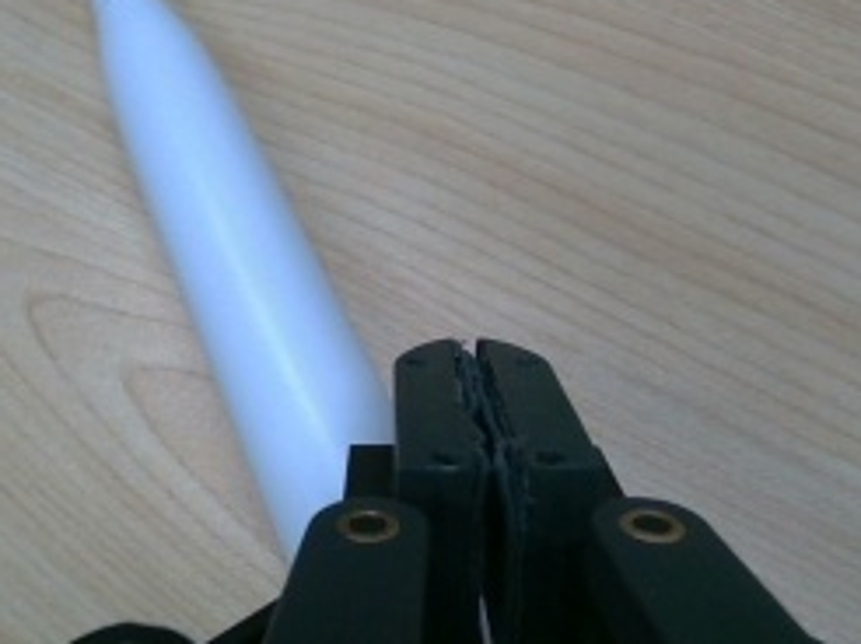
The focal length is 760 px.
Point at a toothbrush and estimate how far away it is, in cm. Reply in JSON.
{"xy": [292, 365], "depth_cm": 10.9}
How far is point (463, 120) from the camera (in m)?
0.16
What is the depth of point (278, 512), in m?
0.10
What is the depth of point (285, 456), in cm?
10.3
